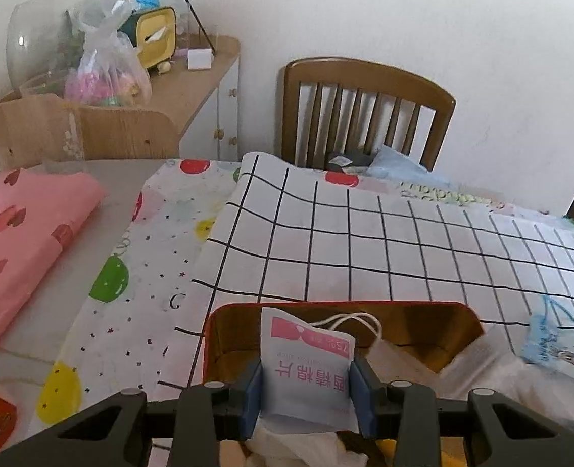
How far is the spot at (377, 36) from me, looking through this camera?
Approximately 92.5 cm.

In this picture, how far from the camera is the checked tablecloth seen at (412, 243)?
The camera is 38.4 cm from the checked tablecloth seen at (412, 243).

The wooden chair seen at (373, 79) vs the cluttered side cabinet seen at (189, 75): is the first one nearer the camera? Answer yes or no.
No

Report the depth value at the red tin tray seen at (430, 306).
About 24.3 cm.

What is the distance between the camera and the spot at (301, 86)?
Roughly 99.6 cm from the viewpoint.

How far are the corded face mask seen at (363, 323) and the red tin tray seen at (430, 306) from each other?
It comes to 4.9 cm.

